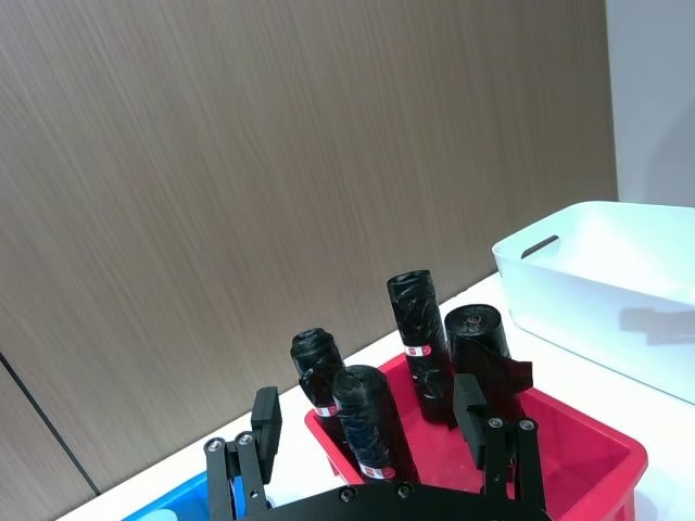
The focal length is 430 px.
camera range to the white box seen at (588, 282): 0.426 m.
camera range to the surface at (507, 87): 0.678 m.
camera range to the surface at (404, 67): 0.592 m.
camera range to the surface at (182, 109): 0.478 m.
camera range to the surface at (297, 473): 0.455 m.
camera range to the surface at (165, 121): 0.472 m.
